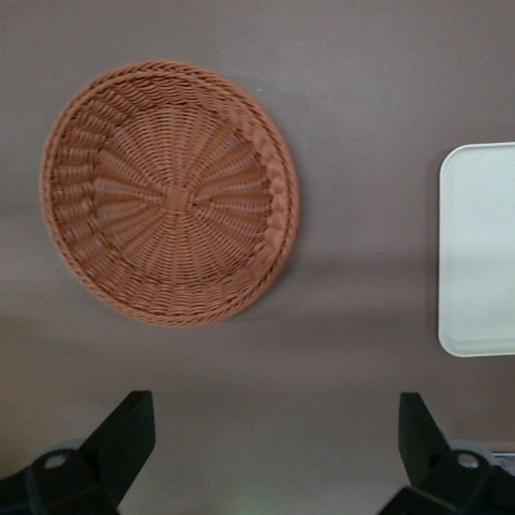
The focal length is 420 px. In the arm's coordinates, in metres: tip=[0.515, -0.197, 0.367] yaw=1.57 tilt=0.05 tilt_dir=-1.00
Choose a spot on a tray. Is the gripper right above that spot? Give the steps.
Tray: at (501, 248)
Going straight down, the gripper lands at: (312, 248)
Gap right in the picture ≈ 0.234 m
Gap up in the picture ≈ -0.002 m
Picture right, in the arm's axes = (cos(yaw), sin(yaw)) = (cos(1.57), sin(1.57)) = (0.001, 1.000)
Picture up, in the arm's axes = (-sin(yaw), cos(yaw)) = (-1.000, 0.001)
Move = gap right * picture right + gap up * picture up = 0.234 * (0.001, 1.000) + (-0.002) * (-1.000, 0.001) = (0.002, 0.234) m
New position = tip + move = (0.515, -0.197) + (0.002, 0.234) = (0.517, 0.037) m
Length of the move = sqrt(0.002^2 + 0.234^2) = 0.234 m
Lined up (within 0.02 m)? 0.234 >= 0.02, so no
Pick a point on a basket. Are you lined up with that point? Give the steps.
Basket: at (170, 192)
Going straight down, the gripper lands at: (312, 248)
Gap right in the picture ≈ -0.171 m
Gap up in the picture ≈ 0.072 m
Picture right, in the arm's axes = (cos(yaw), sin(yaw)) = (cos(1.57), sin(1.57)) = (0.001, 1.000)
Picture up, in the arm's axes = (-sin(yaw), cos(yaw)) = (-1.000, 0.001)
Move = gap right * picture right + gap up * picture up = -0.171 * (0.001, 1.000) + 0.072 * (-1.000, 0.001) = (-0.072, -0.171) m
New position = tip + move = (0.515, -0.197) + (-0.072, -0.171) = (0.443, -0.368) m
Length of the move = sqrt((-0.072)^2 + (-0.171)^2) = 0.186 m
Lined up (within 0.02 m)? 0.186 >= 0.02, so no
